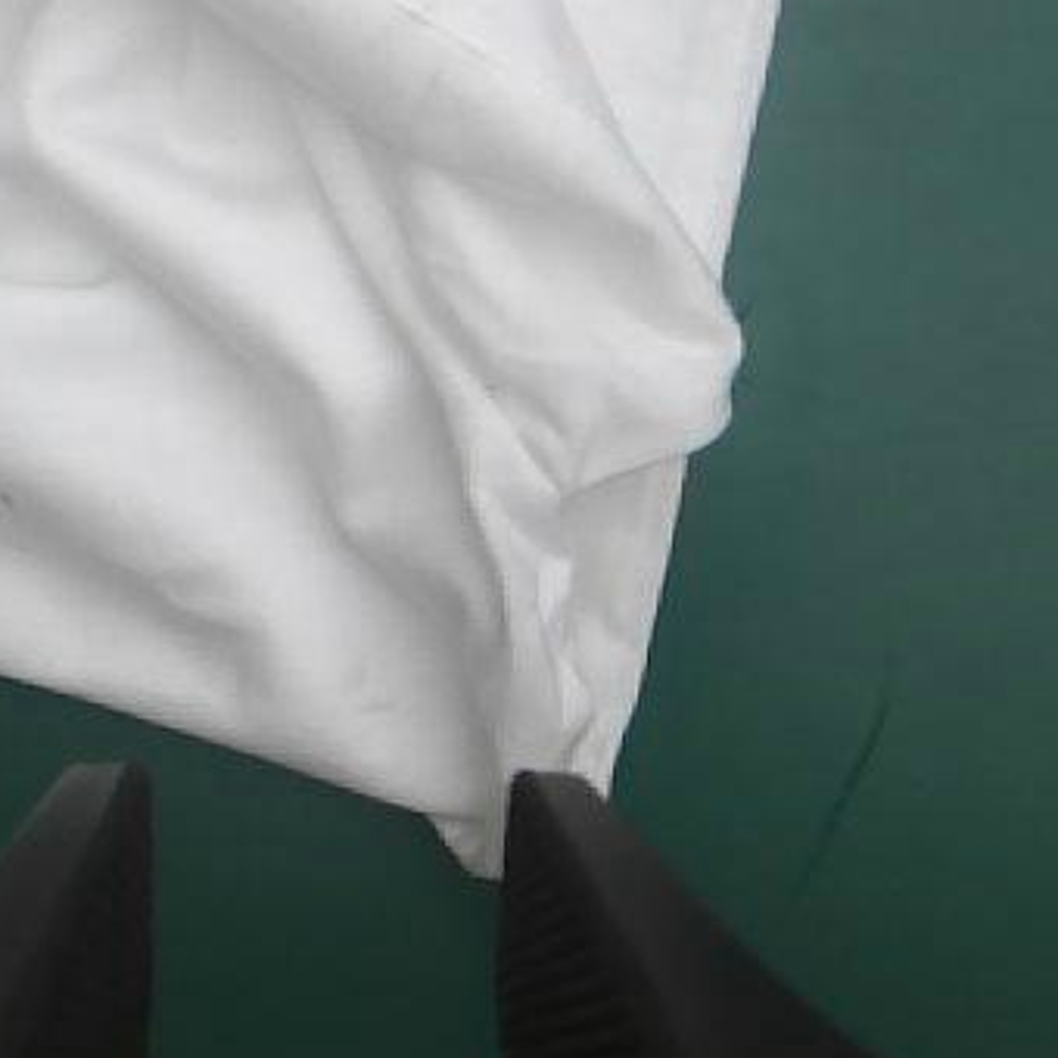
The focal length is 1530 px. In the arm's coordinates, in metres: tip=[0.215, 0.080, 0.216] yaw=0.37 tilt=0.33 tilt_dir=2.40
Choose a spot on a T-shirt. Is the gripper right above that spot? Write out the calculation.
T-shirt: pixel (91, 266)
Going straight down, the gripper lands at: (431, 635)
Error right in the image ≈ -0.057 m
Error up in the image ≈ 0.058 m
Image right, in the arm's axes = (cos(yaw), sin(yaw)) = (cos(0.37), sin(0.37)) = (0.932, 0.362)
Image up, in the arm's axes = (-sin(yaw), cos(yaw)) = (-0.362, 0.932)
Move = error right * image right + error up * image up = -0.057 * (0.932, 0.362) + 0.058 * (-0.362, 0.932) = (-0.074, 0.033) m
Goal = tip + move = (0.215, 0.080) + (-0.074, 0.033) = (0.141, 0.113) m
Distance to move = sqrt((-0.074)^2 + 0.033^2) = 0.081 m
Lined up (within 0.02 m)? 0.081 >= 0.02, so no
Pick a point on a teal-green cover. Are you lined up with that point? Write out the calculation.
Teal-green cover: pixel (1012, 424)
Going straight down, the gripper lands at: (431, 635)
Error right in the image ≈ 0.087 m
Error up in the image ≈ 0.035 m
Image right, in the arm's axes = (cos(yaw), sin(yaw)) = (cos(0.37), sin(0.37)) = (0.932, 0.362)
Image up, in the arm's axes = (-sin(yaw), cos(yaw)) = (-0.362, 0.932)
Move = error right * image right + error up * image up = 0.087 * (0.932, 0.362) + 0.035 * (-0.362, 0.932) = (0.068, 0.064) m
Goal = tip + move = (0.215, 0.080) + (0.068, 0.064) = (0.283, 0.144) m
Distance to move = sqrt(0.068^2 + 0.064^2) = 0.093 m
Lined up (within 0.02 m)? 0.093 >= 0.02, so no
